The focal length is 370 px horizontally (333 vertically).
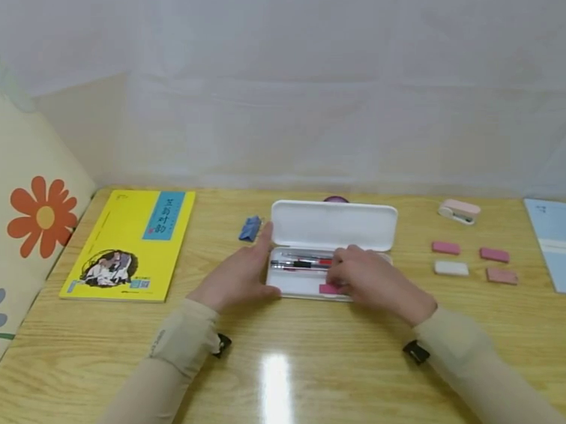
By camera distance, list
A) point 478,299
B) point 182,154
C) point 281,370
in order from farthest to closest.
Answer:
point 182,154 > point 478,299 > point 281,370

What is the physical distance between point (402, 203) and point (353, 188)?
0.100 m

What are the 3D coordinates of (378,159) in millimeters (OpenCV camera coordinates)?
(170, -104, 645)

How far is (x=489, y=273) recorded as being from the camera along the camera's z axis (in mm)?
606

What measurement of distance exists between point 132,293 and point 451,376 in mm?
454

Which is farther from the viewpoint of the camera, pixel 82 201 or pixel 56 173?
pixel 82 201

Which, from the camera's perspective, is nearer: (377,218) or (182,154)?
(377,218)

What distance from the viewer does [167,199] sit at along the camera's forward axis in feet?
2.291

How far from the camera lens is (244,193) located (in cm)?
71.6

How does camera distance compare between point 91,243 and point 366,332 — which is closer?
point 366,332

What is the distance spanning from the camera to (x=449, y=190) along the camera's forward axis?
686 millimetres

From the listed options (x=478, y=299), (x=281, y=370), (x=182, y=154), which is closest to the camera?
(x=281, y=370)

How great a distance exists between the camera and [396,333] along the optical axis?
21.39 inches

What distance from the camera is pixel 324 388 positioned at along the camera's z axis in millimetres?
506

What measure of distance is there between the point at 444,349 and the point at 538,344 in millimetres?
216

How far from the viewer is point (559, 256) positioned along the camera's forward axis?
62.0 centimetres

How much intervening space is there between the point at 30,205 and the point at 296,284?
1.415 feet

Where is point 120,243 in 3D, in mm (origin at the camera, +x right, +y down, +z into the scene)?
(-277, 59, 633)

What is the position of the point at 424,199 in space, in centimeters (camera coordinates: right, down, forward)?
(27.5, -2.7, 70.5)

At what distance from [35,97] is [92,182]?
223 mm

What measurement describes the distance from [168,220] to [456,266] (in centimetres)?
50.5

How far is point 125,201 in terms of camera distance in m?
0.695

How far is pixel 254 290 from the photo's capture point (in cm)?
50.9
